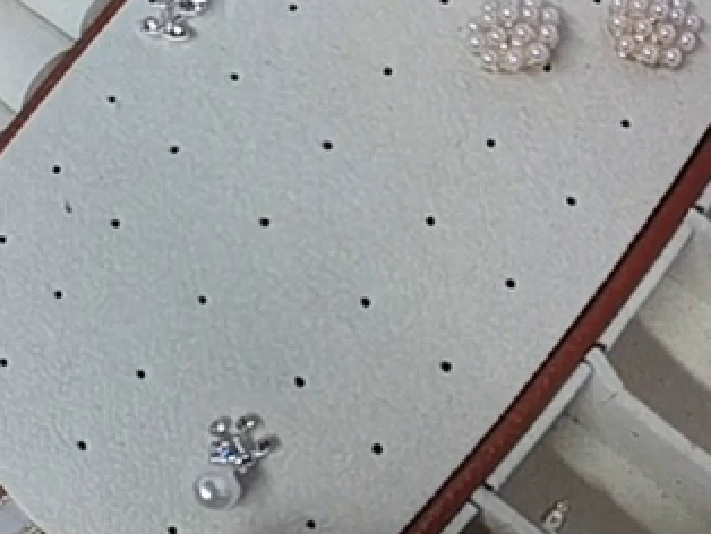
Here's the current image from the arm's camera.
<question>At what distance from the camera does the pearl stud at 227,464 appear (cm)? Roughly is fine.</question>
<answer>11 cm.</answer>
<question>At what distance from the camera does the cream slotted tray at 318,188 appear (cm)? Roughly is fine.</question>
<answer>11 cm.</answer>
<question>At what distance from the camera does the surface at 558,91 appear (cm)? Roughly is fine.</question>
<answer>11 cm.</answer>
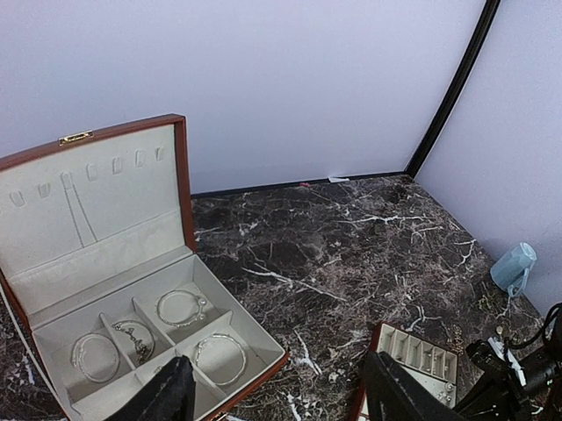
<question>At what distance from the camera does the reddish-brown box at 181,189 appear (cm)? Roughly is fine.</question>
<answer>34 cm.</answer>
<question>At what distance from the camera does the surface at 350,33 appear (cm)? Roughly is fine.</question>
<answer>49 cm.</answer>
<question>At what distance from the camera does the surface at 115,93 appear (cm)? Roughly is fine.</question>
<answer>37 cm.</answer>
